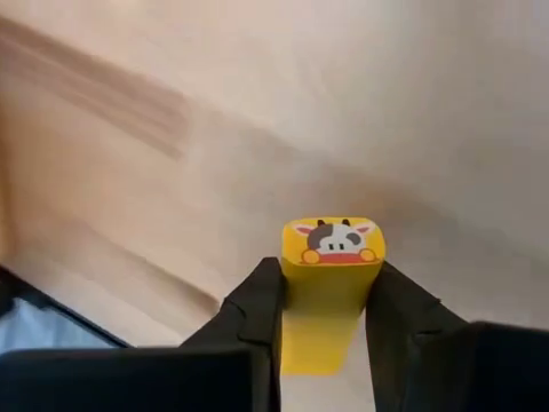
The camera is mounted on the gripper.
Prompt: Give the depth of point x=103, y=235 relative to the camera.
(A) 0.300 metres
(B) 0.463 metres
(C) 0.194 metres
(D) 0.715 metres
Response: (C)

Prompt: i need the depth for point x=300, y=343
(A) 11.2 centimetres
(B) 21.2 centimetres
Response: (A)

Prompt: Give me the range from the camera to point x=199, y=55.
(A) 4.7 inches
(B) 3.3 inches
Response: (A)

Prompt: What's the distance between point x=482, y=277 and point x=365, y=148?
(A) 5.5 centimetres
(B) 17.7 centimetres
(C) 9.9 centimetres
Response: (A)

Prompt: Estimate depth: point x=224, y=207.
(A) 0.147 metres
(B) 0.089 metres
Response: (A)

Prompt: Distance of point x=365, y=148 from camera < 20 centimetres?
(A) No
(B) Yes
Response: (B)

